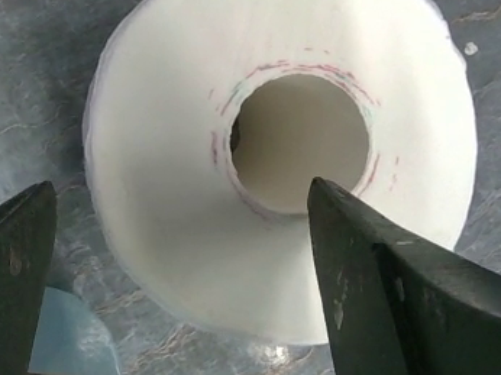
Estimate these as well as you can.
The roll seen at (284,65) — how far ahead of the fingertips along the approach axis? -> 25 millimetres
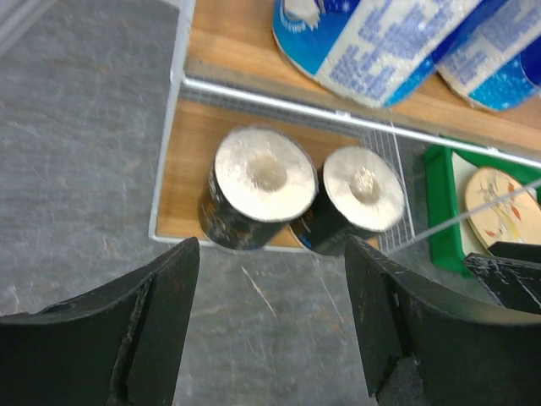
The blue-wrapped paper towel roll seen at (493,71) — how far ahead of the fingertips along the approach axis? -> 116 millimetres
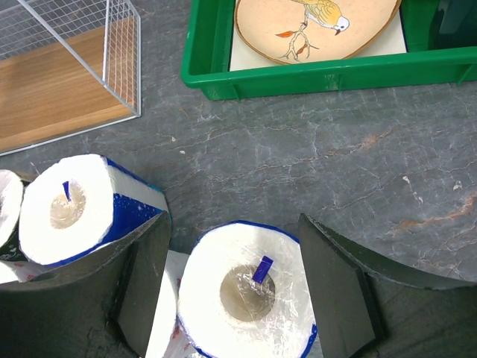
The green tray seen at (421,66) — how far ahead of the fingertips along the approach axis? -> 193 millimetres
